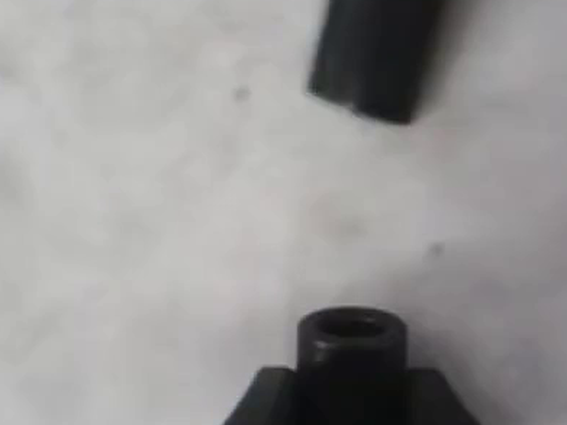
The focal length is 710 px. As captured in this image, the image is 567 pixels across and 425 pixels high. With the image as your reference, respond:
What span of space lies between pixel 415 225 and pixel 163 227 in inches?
1.94

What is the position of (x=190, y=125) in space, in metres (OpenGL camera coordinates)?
(-0.017, 0.016, -0.132)

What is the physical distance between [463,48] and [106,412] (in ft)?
0.332

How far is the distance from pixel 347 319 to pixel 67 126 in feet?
0.225

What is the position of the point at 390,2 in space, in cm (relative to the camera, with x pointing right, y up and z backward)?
(1.5, 3.0, -10.1)

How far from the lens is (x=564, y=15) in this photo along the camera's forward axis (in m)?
0.103

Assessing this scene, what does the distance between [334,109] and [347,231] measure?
0.069 ft

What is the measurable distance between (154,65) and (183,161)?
0.70 inches

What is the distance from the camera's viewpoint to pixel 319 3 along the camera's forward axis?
11.8 centimetres

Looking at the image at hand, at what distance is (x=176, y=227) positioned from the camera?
13.7 cm

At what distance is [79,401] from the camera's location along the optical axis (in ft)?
0.502

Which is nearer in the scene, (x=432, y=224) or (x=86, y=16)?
(x=432, y=224)

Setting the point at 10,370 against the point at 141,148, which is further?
the point at 10,370

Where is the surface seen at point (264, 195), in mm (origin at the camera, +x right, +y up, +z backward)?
(-3, 3, -128)

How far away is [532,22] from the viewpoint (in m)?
0.105

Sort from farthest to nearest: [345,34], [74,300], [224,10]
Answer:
[74,300] > [224,10] > [345,34]

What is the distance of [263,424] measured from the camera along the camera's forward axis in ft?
0.310

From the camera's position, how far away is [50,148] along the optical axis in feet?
0.478

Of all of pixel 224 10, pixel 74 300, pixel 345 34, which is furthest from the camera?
pixel 74 300

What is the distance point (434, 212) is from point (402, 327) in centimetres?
2.0

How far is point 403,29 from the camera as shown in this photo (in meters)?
0.103

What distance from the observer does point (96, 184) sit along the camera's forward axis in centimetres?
14.2
